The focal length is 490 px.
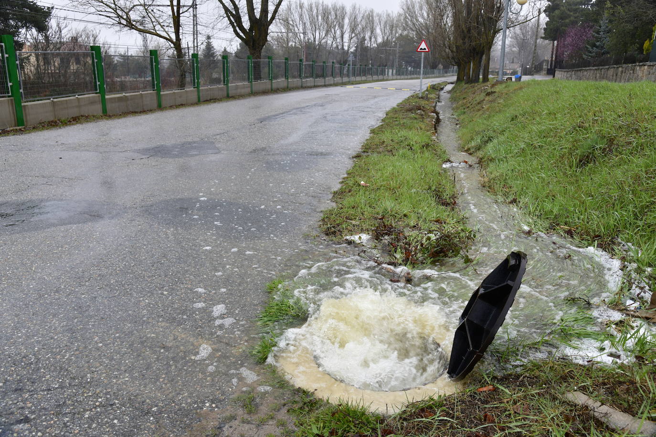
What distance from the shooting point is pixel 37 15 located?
87.1 ft

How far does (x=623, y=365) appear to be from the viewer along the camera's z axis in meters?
2.63

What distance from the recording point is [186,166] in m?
7.60

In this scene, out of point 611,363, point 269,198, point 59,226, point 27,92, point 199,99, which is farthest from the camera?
point 199,99

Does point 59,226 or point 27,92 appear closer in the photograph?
point 59,226

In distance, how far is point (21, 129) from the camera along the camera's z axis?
1106cm

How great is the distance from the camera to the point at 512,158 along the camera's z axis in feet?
25.7

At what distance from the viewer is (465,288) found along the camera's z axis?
3912 mm

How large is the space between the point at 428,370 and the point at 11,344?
2457 mm

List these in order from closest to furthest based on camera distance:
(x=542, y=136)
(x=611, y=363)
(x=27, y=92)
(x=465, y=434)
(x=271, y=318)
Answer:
1. (x=465, y=434)
2. (x=611, y=363)
3. (x=271, y=318)
4. (x=542, y=136)
5. (x=27, y=92)

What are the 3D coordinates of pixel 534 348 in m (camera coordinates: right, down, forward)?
(1.26, 0.79, 2.99)

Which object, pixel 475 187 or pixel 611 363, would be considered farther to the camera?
pixel 475 187

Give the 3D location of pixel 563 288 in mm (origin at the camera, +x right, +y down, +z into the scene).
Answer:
(1882, 560, 3912)

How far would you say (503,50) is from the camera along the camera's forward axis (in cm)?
2234

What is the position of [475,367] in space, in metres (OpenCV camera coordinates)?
(0.84, 0.85, 2.78)

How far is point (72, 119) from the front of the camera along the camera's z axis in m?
13.0

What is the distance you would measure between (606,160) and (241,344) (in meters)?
5.18

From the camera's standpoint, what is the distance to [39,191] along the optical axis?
5.98 metres

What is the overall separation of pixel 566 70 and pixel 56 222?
3744 cm

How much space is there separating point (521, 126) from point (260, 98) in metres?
16.5

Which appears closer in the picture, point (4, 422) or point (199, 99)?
point (4, 422)

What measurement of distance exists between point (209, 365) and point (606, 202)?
4.43m

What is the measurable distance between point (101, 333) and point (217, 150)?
630 cm
